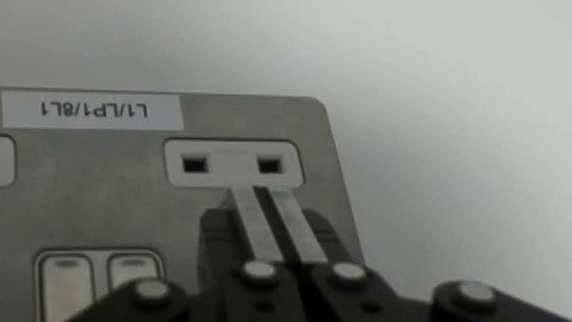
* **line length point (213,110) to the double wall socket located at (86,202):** 4.9 cm
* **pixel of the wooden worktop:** not in the image
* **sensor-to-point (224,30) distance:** 23.5 cm
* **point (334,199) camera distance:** 22.0 cm
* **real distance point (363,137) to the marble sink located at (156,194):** not in this picture
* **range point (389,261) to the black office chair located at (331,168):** not in this picture
